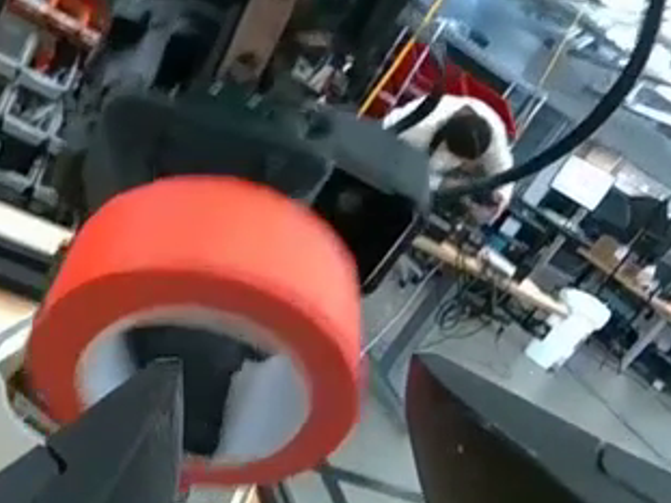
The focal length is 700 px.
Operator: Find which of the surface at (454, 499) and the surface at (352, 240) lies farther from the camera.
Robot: surface at (352, 240)
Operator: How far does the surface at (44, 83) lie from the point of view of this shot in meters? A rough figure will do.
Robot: 2.0
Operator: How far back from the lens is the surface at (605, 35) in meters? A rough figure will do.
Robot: 5.1
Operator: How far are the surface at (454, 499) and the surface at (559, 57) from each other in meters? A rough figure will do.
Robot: 5.5
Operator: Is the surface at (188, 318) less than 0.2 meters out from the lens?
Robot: yes
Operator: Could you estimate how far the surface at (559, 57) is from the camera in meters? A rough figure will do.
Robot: 5.2
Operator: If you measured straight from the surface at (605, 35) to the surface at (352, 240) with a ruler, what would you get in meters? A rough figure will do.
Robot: 5.4
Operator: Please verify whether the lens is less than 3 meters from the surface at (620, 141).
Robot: no
